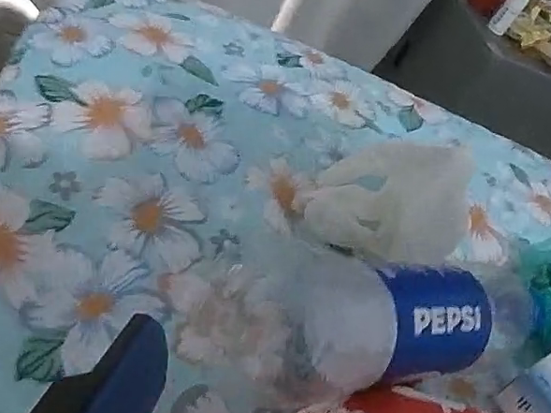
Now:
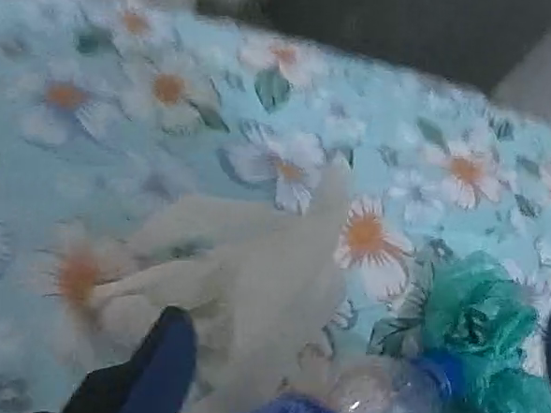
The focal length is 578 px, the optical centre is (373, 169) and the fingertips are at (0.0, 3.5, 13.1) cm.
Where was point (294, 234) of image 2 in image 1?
[444, 164]
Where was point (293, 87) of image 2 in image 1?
[425, 121]
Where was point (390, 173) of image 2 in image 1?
[491, 189]
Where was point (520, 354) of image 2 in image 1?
out of view
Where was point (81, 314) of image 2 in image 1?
[285, 209]
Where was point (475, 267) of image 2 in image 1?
out of view
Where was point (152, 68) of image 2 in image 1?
[329, 86]
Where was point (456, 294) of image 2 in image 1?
[539, 259]
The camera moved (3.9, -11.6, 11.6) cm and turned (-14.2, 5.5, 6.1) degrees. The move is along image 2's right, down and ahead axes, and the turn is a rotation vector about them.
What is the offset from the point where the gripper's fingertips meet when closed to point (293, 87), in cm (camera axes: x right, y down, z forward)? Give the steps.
Same point in image 1: (425, 121)
Lens distortion: small
With the camera's turn undone = (425, 121) rotated by (14.2, -5.5, -6.1) degrees = (357, -31)
Parallax in y = -31 - 87 = -118 px
Pixels from centre = -31 - 169 = -200 px
Depth = (focal length * move down - pixels from centre * move ahead) / parallax = (578 * (-11.6) - (-200) * 11.6) / (-118) = (-6704.8 - (-2320)) / (-118) = -4384.8 / (-118) = 37.2 cm
Right of the camera = (x - centre x) * depth / focal length = (293 - 373) * 37.2 / 578 = -5.1 cm
Down from the camera = (y - centre y) * depth / focal length = (87 - 169) * 37.2 / 578 = -5.3 cm
Offset = (right, down, depth) - fingertips = (-5.1, -5.3, 37.2) - (0.0, 3.5, 13.1) = (-5.1, -8.8, 24.1) cm
If I closed now, would that point be between the fingertips? no
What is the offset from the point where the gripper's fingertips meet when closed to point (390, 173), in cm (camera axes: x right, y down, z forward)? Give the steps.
Same point in image 1: (491, 189)
Lens distortion: small
With the camera's turn undone = (491, 189) rotated by (14.2, -5.5, -6.1) degrees = (430, 35)
Parallax in y = 35 - 173 = -138 px
Pixels from centre = 35 - 169 = -134 px
Depth = (focal length * move down - pixels from centre * move ahead) / parallax = (578 * (-11.6) - (-134) * 11.6) / (-138) = (-6704.8 - (-1554.4)) / (-138) = -5150.4 / (-138) = 37.3 cm
Right of the camera = (x - centre x) * depth / focal length = (390 - 373) * 37.3 / 578 = 1.1 cm
Down from the camera = (y - centre y) * depth / focal length = (173 - 169) * 37.3 / 578 = 0.3 cm
Offset = (right, down, depth) - fingertips = (1.1, 0.3, 37.3) - (0.0, 3.5, 13.1) = (1.1, -3.2, 24.2) cm
If I closed now, would that point be between the fingertips? no
